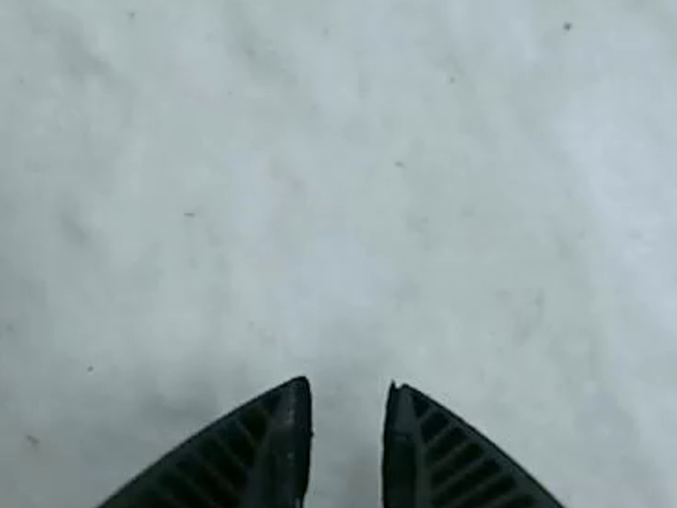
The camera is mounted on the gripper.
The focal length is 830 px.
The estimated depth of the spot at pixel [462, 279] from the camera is 0.15 m.
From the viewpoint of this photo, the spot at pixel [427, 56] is 0.16 m away.
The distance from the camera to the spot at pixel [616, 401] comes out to 0.15 m.
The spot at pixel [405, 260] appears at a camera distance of 0.15 m.
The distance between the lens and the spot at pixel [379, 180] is 0.16 m.
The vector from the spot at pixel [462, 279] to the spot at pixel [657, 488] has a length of 0.05 m.
